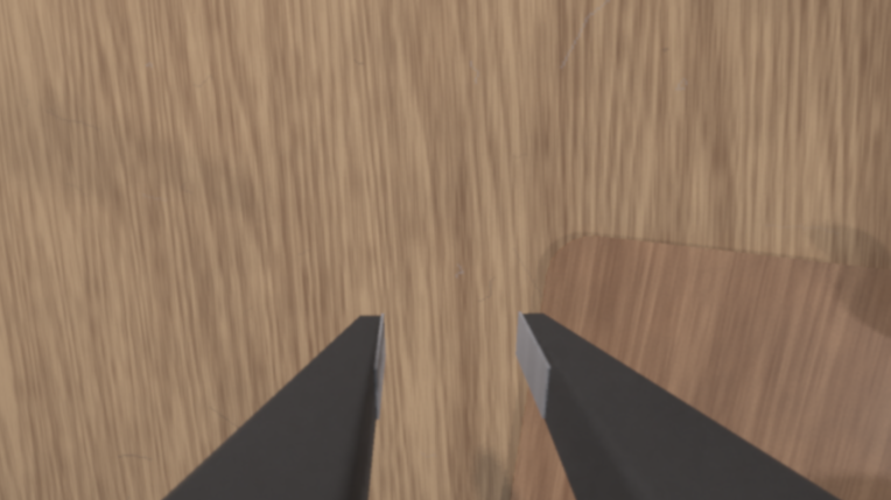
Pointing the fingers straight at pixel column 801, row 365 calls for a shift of 125 mm to the right and 24 mm down.
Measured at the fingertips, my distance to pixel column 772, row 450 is 133 mm.
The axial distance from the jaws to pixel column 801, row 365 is 27 mm.
